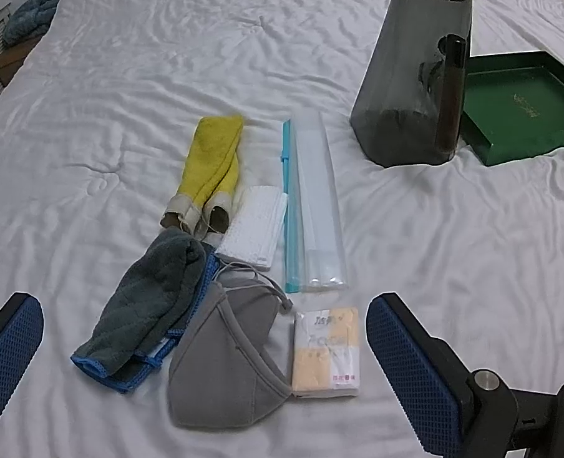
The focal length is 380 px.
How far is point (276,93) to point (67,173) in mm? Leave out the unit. 327
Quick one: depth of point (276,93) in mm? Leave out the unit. 542
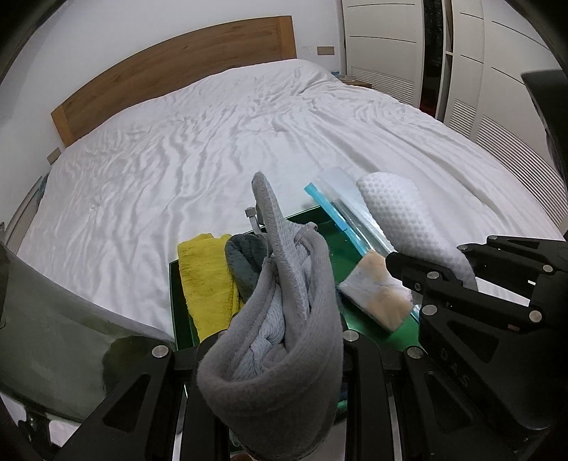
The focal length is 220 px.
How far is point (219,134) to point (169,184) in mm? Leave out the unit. 205
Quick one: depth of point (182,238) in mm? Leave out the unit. 275
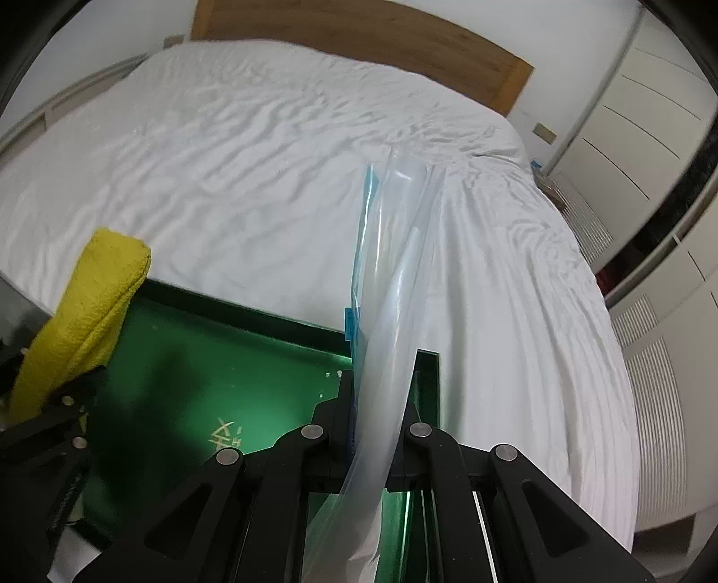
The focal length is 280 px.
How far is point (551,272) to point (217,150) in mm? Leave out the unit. 500
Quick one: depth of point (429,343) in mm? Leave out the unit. 219
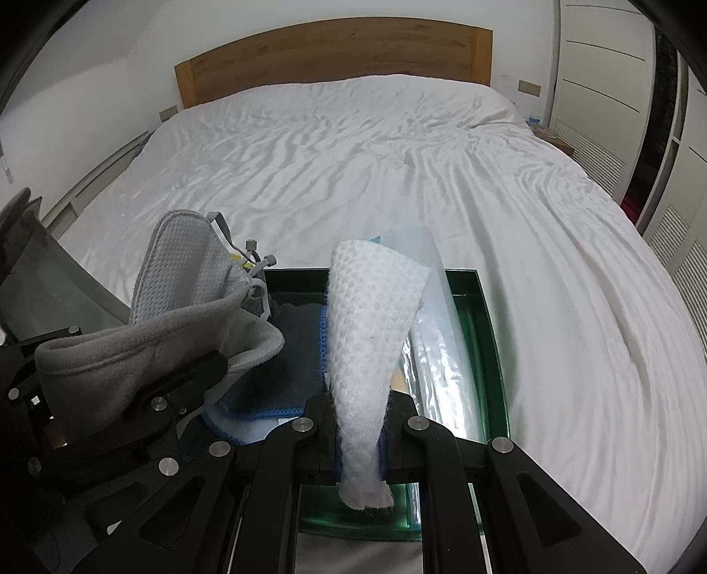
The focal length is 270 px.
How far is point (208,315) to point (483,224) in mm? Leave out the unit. 346
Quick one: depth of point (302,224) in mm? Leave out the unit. 353
